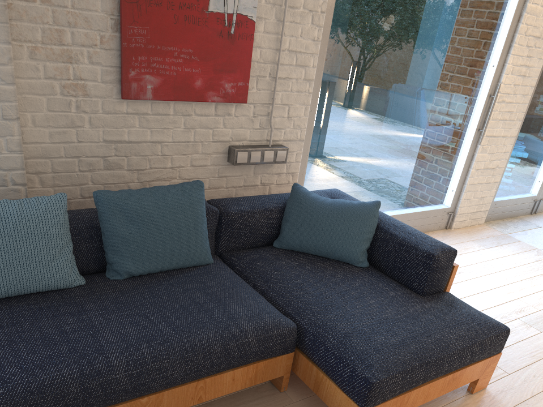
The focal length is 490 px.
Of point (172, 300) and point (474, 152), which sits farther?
point (474, 152)

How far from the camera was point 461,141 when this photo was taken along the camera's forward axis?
4589 millimetres

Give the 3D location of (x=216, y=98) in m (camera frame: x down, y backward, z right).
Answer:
(-0.58, -2.92, -0.31)

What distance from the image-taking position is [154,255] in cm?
232

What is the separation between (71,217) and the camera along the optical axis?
2305mm

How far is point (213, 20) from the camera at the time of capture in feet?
9.09

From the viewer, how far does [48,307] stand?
197cm

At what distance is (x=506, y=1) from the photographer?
4.24 meters

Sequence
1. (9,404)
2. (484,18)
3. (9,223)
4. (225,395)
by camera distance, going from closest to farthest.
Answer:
(9,404) → (9,223) → (225,395) → (484,18)

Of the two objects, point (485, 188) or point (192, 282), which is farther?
point (485, 188)

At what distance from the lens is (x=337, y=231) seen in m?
2.77

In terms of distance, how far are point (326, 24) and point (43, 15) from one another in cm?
165

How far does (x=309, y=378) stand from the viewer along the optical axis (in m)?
2.17

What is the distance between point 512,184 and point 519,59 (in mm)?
1437

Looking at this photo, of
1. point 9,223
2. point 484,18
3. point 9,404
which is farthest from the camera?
point 484,18

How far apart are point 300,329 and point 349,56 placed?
81.6 inches

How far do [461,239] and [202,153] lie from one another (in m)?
2.79

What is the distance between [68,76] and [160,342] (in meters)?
1.39

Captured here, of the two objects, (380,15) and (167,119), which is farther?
(380,15)

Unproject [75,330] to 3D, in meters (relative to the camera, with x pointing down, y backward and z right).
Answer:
(0.49, -1.84, -0.76)

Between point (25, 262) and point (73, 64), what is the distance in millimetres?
1010

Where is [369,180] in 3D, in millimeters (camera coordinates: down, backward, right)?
(-178, -4085, 789)

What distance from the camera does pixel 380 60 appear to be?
12.2 ft
